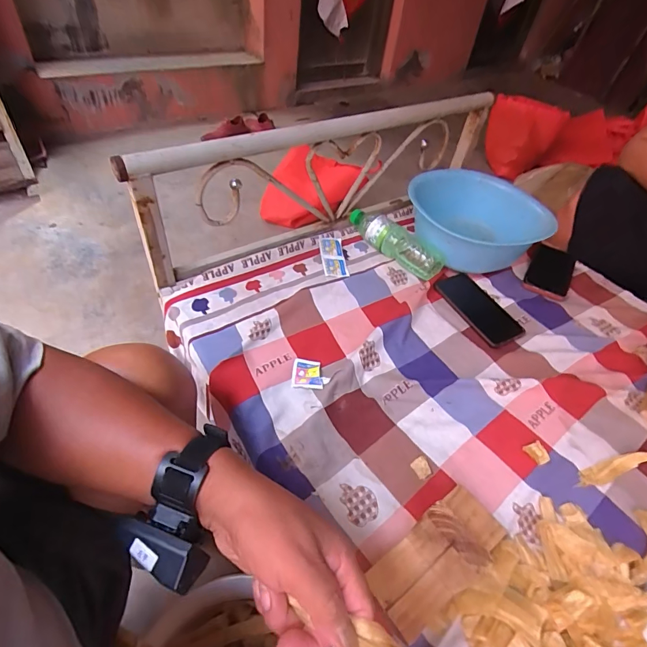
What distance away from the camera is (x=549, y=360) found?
2.101ft

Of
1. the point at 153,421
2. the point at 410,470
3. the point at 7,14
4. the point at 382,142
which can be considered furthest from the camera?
the point at 7,14

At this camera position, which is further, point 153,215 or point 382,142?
point 382,142

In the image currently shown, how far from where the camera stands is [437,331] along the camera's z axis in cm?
66.3

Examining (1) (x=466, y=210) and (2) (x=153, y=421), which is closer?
(2) (x=153, y=421)

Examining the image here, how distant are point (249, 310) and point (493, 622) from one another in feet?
1.648

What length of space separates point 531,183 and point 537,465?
123.5 cm

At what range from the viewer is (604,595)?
0.408m

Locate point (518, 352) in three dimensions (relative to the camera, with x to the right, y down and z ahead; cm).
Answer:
(31.7, 4.7, 64.5)

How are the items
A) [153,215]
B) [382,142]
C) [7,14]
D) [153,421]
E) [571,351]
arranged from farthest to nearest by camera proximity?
[7,14]
[382,142]
[571,351]
[153,215]
[153,421]

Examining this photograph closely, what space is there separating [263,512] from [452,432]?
34.6cm

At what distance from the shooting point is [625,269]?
934mm

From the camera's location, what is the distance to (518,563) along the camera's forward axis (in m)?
0.425

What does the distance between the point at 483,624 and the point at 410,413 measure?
0.239 metres

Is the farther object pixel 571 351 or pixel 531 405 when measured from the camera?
pixel 571 351

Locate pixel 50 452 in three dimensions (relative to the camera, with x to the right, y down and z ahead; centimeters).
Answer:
(-20.7, 9.8, 30.1)

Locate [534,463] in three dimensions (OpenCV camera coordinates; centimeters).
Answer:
(27.4, 18.2, 51.7)

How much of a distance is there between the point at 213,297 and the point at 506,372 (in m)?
0.485

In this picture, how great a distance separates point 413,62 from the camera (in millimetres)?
2277

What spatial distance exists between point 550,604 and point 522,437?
197mm

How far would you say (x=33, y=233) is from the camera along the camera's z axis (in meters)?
1.143

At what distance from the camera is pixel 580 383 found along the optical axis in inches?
23.86

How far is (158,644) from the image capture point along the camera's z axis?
0.507 meters
